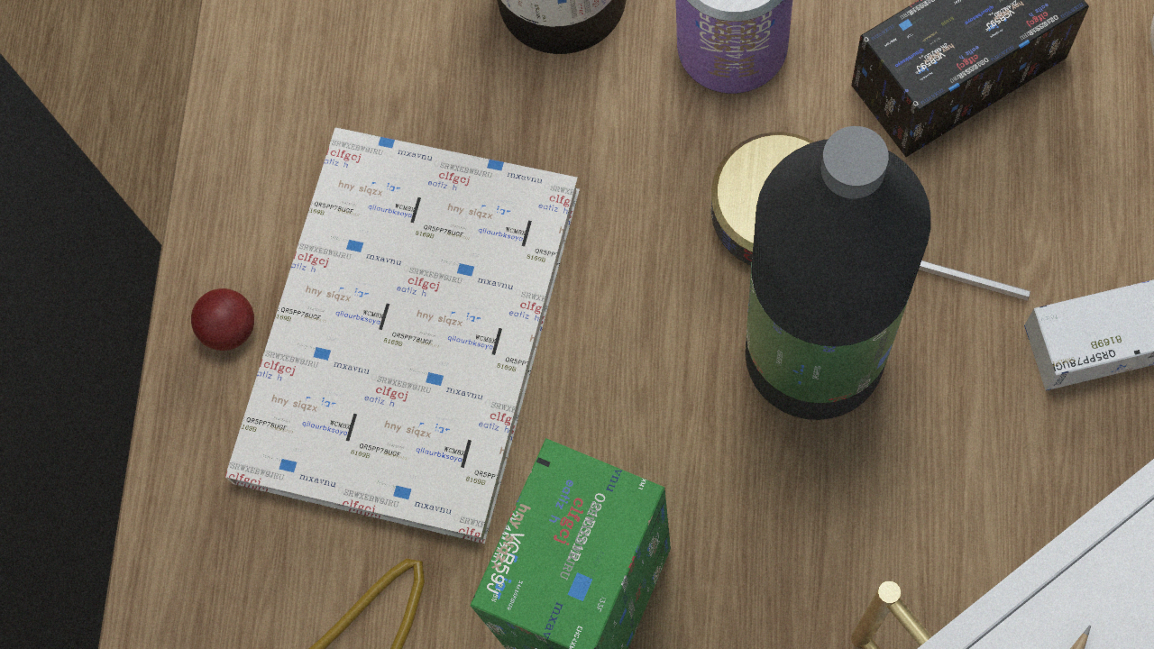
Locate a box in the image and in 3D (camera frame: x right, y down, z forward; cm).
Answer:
(957, 60), at (23.5, -16.3, 107.6)

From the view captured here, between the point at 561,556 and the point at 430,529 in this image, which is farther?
the point at 430,529

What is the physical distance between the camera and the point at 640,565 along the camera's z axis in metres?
0.937

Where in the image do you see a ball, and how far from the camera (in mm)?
(223, 319), 1094 mm

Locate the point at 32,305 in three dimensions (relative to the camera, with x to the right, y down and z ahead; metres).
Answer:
(-0.505, -0.018, 1.615)

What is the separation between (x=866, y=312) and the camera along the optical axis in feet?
2.921

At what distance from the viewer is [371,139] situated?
1144 mm

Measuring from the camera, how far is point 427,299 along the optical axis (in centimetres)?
110.7

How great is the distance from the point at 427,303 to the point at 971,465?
35.3cm

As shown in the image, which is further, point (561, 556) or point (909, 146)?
point (909, 146)

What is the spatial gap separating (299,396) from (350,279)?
82 mm

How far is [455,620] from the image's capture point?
1064mm

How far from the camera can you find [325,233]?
3.695 feet

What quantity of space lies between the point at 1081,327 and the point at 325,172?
0.488 m

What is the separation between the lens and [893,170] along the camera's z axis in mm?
845

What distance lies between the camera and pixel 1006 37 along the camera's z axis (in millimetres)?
1079

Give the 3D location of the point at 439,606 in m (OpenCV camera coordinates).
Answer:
(-0.084, 0.172, 1.068)

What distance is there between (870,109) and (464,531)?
384mm

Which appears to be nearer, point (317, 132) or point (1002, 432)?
point (1002, 432)
